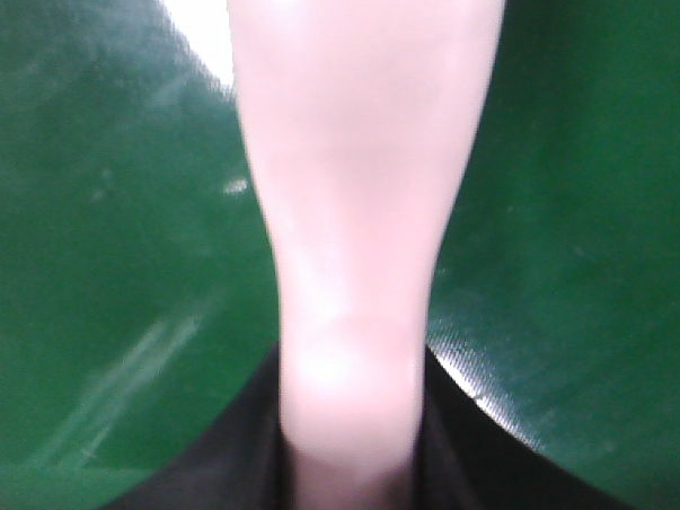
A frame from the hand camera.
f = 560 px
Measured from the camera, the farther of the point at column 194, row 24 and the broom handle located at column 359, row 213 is the point at column 194, row 24.
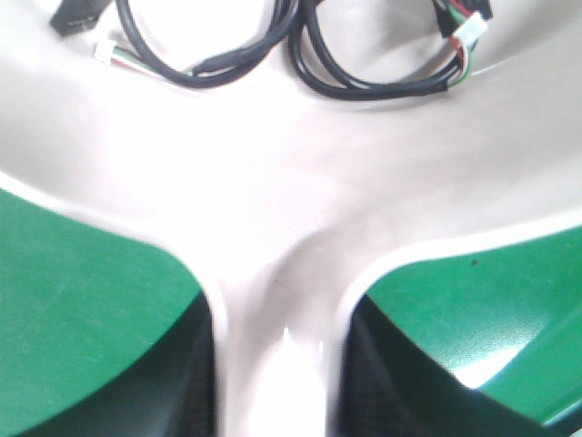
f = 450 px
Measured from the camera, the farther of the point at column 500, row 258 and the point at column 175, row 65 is the point at column 500, row 258.
